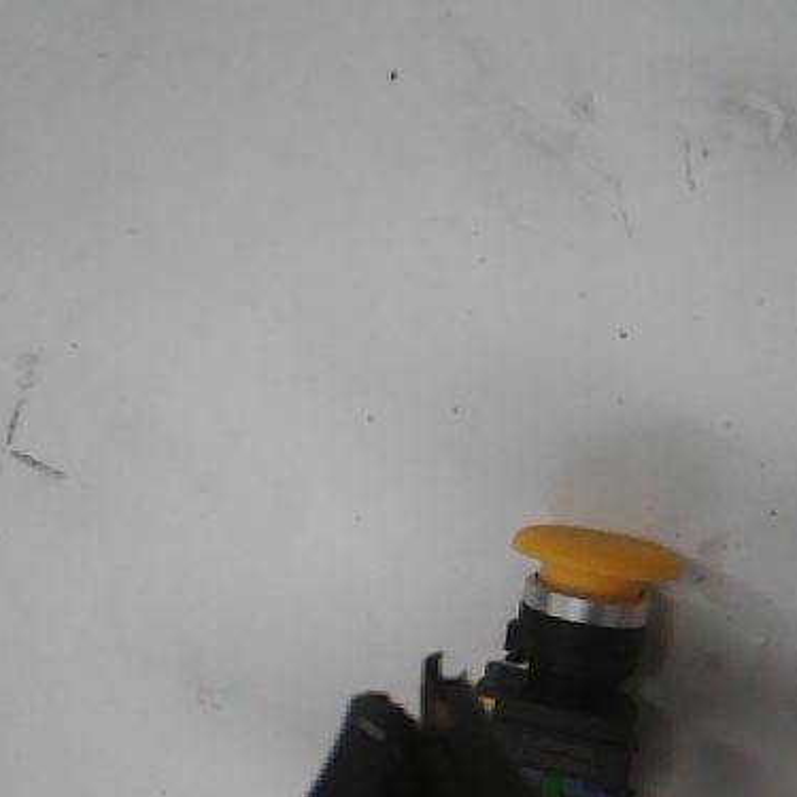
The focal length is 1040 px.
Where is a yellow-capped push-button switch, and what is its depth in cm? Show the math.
Pixel: (596, 564)
Edges: (526, 553), (672, 578)
Apparent size = √((672 - 526)² + (578 - 553)²) = 148 px
Actual size ≈ 3.3 cm
Depth = focal length · actual size / apparent size = 1040 · 3.3 / 148 = 23.2 cm
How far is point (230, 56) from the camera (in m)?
0.274
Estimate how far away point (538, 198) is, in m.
0.260
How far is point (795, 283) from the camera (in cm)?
24.9
